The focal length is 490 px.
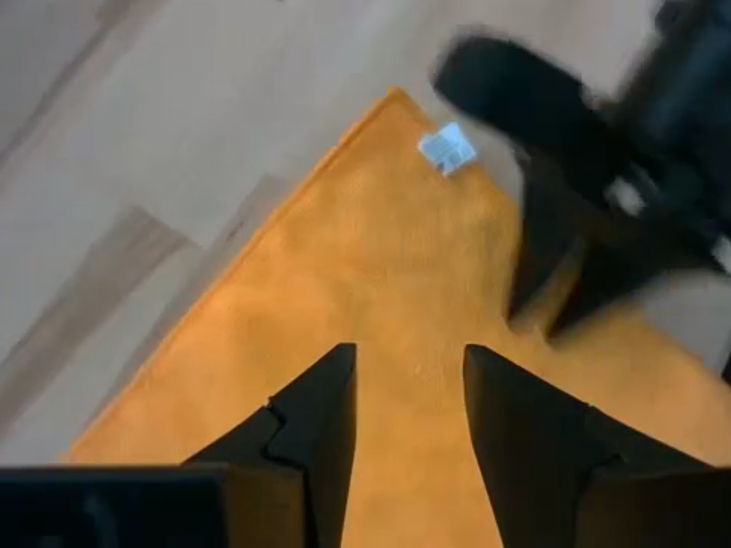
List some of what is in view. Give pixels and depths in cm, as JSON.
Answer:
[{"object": "orange towel", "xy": [393, 305], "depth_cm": 24.9}, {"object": "small white tag", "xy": [448, 149], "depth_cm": 26.4}]

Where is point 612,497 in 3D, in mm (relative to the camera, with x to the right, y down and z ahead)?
(27, 24, 52)

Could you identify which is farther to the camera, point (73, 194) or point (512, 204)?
point (512, 204)

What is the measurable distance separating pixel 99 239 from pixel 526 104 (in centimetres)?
19.1

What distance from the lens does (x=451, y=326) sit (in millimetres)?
254

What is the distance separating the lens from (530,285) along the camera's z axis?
0.218 m

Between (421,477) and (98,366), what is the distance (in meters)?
0.162

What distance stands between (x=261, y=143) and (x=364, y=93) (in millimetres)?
61

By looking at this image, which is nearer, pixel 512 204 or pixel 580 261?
pixel 580 261

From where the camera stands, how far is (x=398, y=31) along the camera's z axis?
0.871 feet

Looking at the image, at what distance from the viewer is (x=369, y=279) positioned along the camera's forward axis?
9.77 inches

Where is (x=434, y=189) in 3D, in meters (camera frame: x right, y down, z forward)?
(0.036, -0.044, 0.260)

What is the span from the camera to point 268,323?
0.236 meters

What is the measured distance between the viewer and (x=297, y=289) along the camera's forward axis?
0.791 ft

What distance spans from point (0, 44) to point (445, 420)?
27.6 centimetres

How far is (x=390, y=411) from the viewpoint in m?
0.244

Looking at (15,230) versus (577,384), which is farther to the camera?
(577,384)

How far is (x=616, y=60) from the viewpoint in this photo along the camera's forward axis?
0.291 metres
